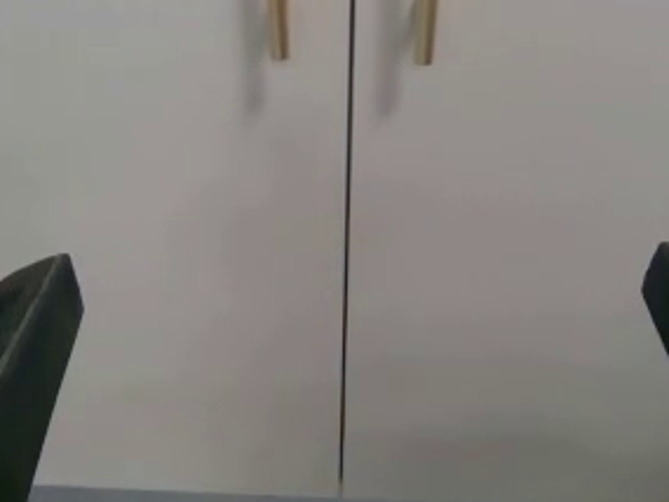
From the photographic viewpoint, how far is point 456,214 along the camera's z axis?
55.9cm

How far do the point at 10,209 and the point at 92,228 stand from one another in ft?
0.201

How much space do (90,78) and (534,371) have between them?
1.399ft

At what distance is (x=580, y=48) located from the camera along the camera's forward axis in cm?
48.0

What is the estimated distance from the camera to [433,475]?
2.483 feet

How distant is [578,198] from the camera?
54.7 cm

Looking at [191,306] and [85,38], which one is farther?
[191,306]

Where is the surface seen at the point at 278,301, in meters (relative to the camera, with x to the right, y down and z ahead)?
(-0.045, 0.042, 0.614)

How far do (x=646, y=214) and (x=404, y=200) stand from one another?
0.173 m

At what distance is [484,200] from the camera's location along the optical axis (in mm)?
550

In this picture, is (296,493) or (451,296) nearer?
(451,296)

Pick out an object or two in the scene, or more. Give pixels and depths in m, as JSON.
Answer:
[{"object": "closed cabinet doors", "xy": [618, 228], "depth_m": 0.563}]

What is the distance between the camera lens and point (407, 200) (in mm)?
552

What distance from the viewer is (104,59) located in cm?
49.1

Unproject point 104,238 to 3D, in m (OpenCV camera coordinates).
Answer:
(-0.175, -0.009, 0.576)

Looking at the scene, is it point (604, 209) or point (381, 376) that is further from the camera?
point (381, 376)

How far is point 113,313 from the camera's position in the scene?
624mm

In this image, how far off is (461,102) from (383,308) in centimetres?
18.6
